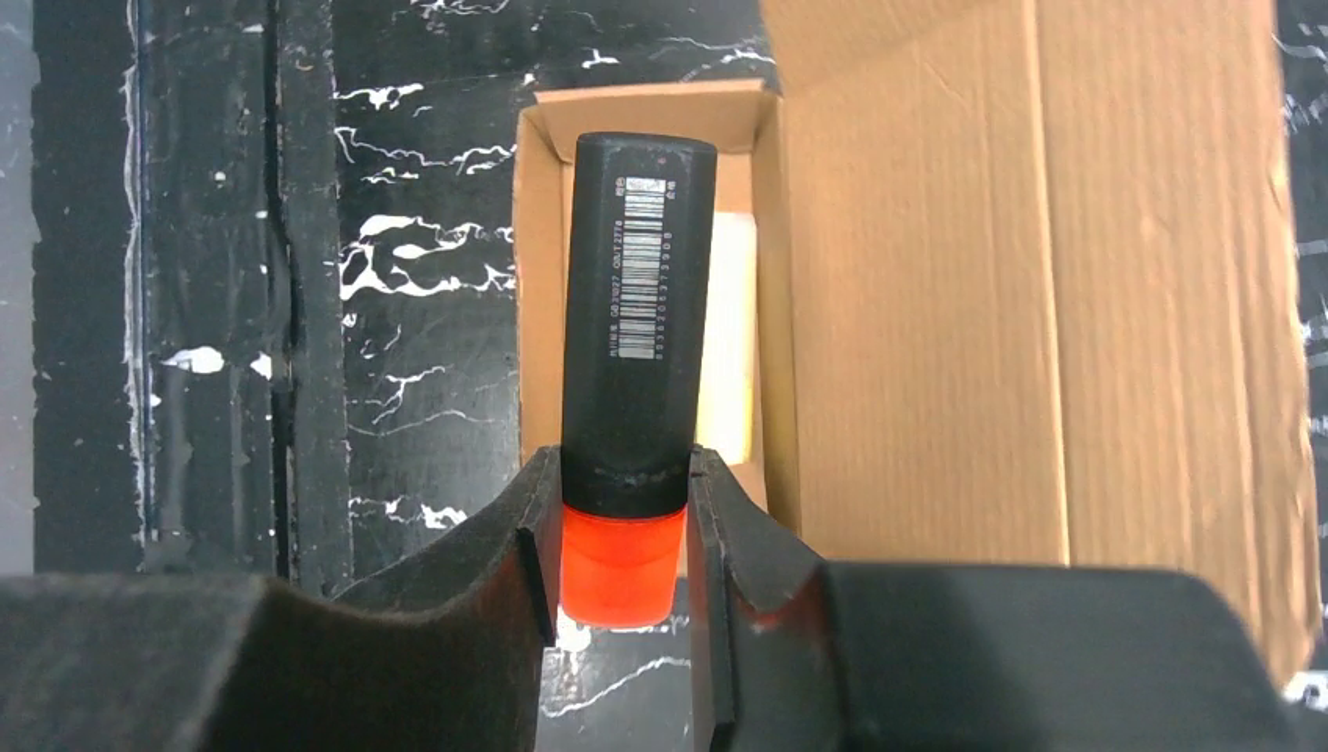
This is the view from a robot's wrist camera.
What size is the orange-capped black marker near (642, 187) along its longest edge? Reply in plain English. My estimate is 9.5 centimeters.
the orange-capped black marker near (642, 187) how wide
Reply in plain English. Probably around 2.6 centimeters.
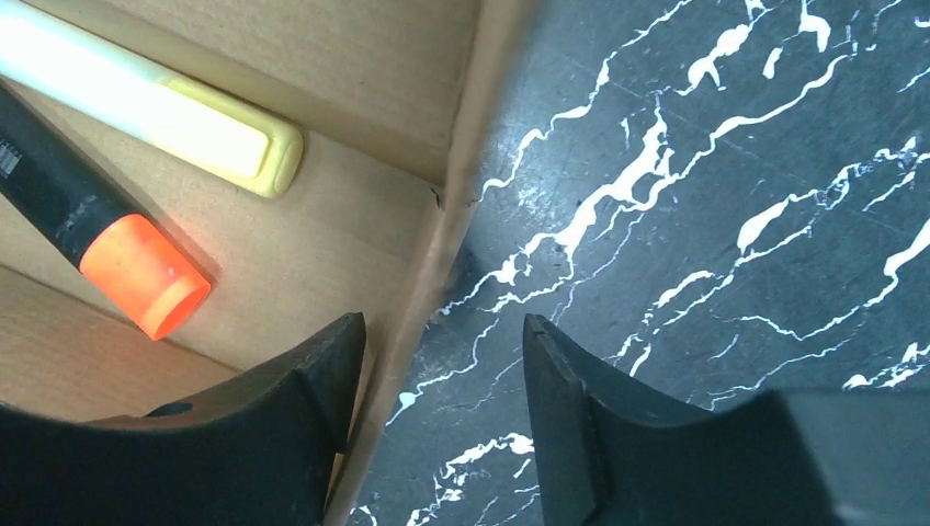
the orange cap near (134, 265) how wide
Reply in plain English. Probably around 2.5 centimeters.
